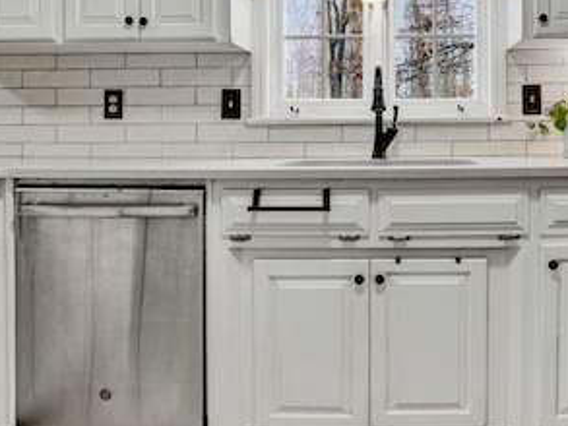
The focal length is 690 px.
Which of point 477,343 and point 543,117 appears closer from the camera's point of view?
point 477,343

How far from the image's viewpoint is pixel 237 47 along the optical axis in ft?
8.59

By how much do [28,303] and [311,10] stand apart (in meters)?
1.51

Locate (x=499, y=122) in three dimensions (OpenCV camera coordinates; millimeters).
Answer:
(851, -354, 2628)

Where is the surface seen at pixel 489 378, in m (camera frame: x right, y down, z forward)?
(0.64, 0.51, 2.12)

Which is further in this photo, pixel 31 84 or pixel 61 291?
pixel 31 84

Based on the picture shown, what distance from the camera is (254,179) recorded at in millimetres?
2152

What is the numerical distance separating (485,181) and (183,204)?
93 centimetres

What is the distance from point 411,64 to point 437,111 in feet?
0.74

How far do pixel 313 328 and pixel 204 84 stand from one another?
3.78ft

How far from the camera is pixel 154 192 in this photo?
2.22 m

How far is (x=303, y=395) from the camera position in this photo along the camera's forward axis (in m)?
2.21

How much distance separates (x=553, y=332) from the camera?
207 centimetres

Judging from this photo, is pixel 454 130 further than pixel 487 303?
Yes

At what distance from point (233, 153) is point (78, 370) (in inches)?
38.1

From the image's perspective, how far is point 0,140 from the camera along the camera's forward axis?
2987 mm

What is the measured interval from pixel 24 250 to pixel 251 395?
0.84 meters

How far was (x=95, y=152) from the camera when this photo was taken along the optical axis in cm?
291

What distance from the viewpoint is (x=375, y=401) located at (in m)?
2.18

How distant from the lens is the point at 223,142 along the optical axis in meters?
2.82

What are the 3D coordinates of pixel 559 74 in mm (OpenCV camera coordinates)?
(1089, -546, 2581)
